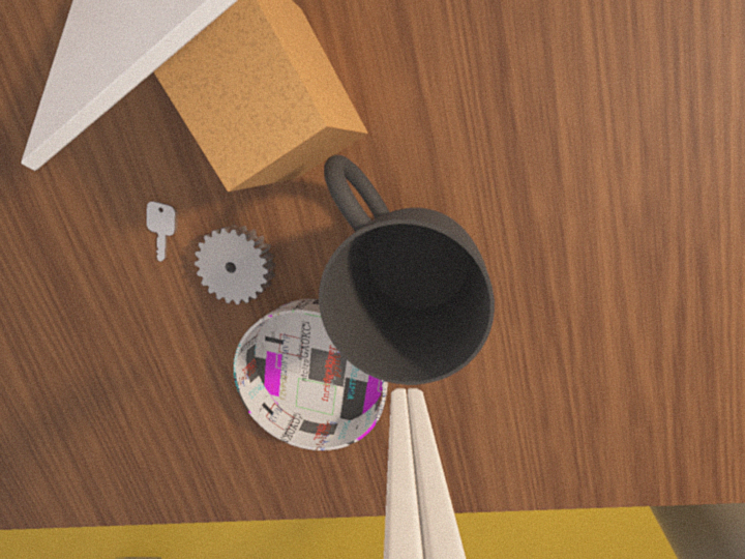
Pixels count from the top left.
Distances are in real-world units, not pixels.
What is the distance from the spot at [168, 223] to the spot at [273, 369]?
136 mm
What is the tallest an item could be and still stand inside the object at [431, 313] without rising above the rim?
84 mm
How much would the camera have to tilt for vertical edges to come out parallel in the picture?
69°
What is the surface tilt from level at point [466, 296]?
82°
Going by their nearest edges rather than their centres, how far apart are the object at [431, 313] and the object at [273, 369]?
19 mm
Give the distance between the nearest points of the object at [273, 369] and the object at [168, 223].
88 mm
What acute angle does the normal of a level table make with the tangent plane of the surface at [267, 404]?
6°
